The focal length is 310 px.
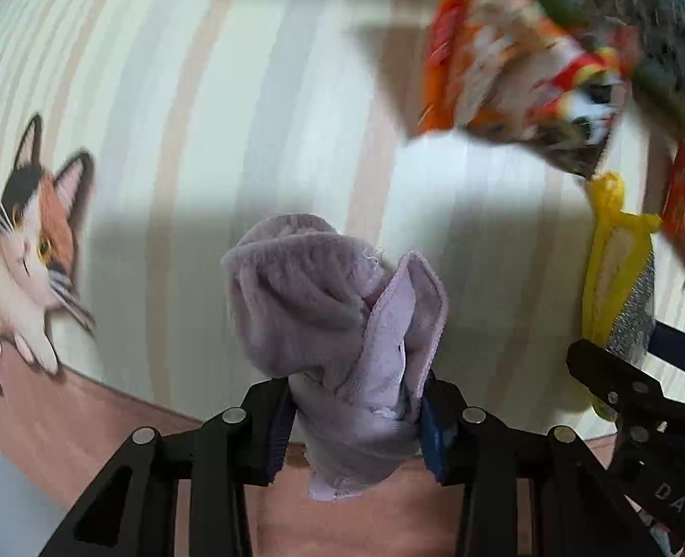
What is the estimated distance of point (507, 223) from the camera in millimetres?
103

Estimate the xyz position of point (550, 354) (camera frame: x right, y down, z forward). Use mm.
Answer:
(94, 35, 116)

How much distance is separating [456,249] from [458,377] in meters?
0.052

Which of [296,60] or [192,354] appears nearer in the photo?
[296,60]

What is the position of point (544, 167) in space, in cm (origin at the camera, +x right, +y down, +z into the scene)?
(7.9, -4.3, 9.9)

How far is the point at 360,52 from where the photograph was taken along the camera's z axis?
3.53 inches

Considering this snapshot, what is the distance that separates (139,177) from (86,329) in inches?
3.06

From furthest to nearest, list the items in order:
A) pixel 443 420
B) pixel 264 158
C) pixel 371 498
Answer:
pixel 371 498 > pixel 264 158 > pixel 443 420

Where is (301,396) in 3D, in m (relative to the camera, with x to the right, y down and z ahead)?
(-0.012, 0.035, 0.088)

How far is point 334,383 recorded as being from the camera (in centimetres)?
8.3

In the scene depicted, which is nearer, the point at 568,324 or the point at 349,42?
the point at 349,42

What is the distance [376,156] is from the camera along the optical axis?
0.098 m

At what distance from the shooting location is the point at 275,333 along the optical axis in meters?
0.081

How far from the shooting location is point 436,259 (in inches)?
4.17

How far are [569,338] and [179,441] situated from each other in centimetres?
15.6

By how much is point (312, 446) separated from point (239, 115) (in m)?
0.115

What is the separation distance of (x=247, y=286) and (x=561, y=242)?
118mm

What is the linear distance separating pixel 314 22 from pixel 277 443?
0.450 feet

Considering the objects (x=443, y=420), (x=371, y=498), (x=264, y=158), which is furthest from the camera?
(x=371, y=498)

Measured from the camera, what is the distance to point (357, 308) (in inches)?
3.25

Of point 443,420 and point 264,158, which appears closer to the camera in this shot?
point 443,420

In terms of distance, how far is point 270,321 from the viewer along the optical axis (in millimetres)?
81

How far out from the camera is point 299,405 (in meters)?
0.090
